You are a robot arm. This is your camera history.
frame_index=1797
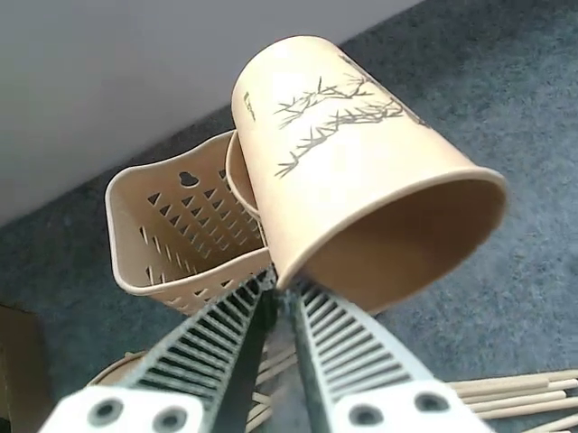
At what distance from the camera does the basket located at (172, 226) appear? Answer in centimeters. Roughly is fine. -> Measured from the camera, the basket located at (172, 226) is 28 cm away.
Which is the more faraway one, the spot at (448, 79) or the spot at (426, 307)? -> Of the spot at (448, 79) and the spot at (426, 307), the more remote from the camera is the spot at (448, 79).
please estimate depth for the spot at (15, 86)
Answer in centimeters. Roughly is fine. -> The depth of the spot at (15, 86) is 33 cm.
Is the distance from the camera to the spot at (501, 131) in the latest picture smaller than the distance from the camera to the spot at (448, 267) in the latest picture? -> no
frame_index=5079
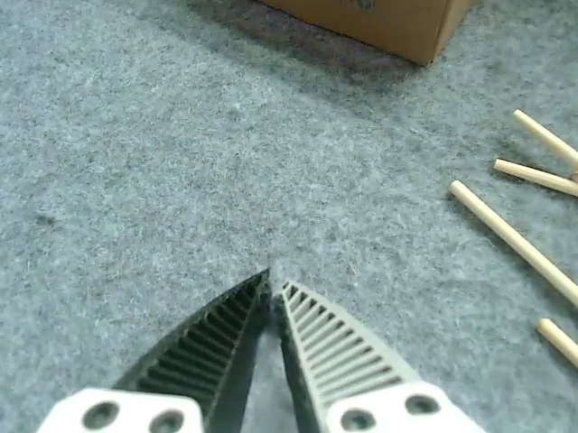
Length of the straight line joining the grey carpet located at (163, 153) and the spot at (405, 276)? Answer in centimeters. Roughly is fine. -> From the grey carpet located at (163, 153) to the spot at (405, 276) it is 13 cm.
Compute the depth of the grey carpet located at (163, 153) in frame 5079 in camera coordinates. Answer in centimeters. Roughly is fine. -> The z-distance from the camera to the grey carpet located at (163, 153) in frame 5079 is 20 cm.
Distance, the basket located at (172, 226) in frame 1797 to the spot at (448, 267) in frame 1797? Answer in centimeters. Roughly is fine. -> The vector from the basket located at (172, 226) in frame 1797 to the spot at (448, 267) in frame 1797 has a length of 19 cm.
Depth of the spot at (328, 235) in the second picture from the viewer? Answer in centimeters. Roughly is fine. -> From where the picture was taken, the spot at (328, 235) in the second picture is about 18 cm away.
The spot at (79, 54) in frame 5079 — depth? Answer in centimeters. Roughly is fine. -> The camera is separated from the spot at (79, 54) in frame 5079 by 23 cm.
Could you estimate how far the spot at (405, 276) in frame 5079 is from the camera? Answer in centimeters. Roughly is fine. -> The spot at (405, 276) in frame 5079 is at a depth of 17 cm.
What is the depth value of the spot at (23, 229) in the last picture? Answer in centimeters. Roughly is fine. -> The depth at the spot at (23, 229) in the last picture is 19 cm.
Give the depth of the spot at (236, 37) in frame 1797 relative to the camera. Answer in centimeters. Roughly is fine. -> From the lens, the spot at (236, 37) in frame 1797 is about 39 cm away.
